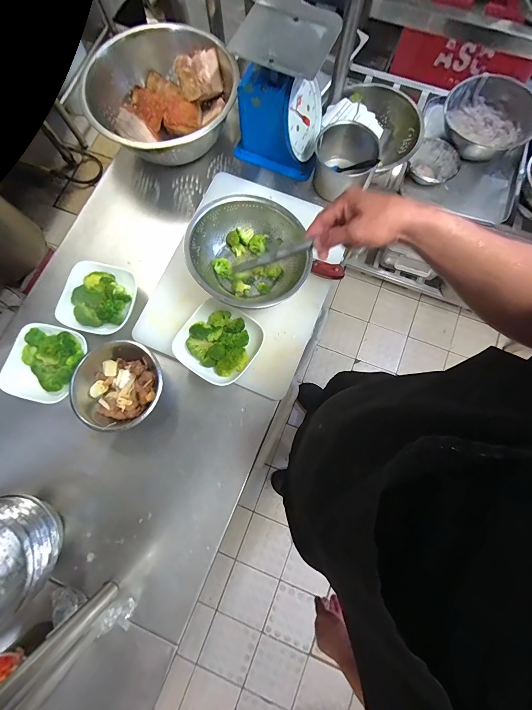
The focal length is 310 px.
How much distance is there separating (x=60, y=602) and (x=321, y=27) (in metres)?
1.08

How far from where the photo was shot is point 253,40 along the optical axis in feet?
1.80

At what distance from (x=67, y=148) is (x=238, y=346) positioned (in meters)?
1.80

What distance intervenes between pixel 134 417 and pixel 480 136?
1.30 m

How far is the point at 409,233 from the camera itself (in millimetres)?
395

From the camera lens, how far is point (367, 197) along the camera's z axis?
0.40m

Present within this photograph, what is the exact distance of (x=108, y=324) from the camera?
63.7cm

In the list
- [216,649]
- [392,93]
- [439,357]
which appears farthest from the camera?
[439,357]

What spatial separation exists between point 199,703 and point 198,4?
2160 mm

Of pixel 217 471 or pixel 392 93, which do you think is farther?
pixel 392 93

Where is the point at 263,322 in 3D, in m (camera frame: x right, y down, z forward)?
(-0.004, -0.068, 0.633)

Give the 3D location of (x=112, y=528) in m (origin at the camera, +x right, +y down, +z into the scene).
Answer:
(-0.287, 0.324, 0.576)

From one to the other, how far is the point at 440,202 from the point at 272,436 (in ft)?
3.54

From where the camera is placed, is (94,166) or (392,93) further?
(94,166)

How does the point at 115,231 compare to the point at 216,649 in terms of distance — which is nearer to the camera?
the point at 115,231

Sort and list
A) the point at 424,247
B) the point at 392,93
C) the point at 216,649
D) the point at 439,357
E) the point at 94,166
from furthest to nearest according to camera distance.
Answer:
1. the point at 94,166
2. the point at 439,357
3. the point at 216,649
4. the point at 392,93
5. the point at 424,247

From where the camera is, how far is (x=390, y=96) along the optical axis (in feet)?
3.21

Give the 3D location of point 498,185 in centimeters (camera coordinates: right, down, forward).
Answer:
(76.5, -55.7, 101.4)

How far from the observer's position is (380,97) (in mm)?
969

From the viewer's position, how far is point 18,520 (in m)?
0.47

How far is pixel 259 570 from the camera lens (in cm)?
126.6

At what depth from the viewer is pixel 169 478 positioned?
0.60 m

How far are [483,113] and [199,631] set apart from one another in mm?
2095
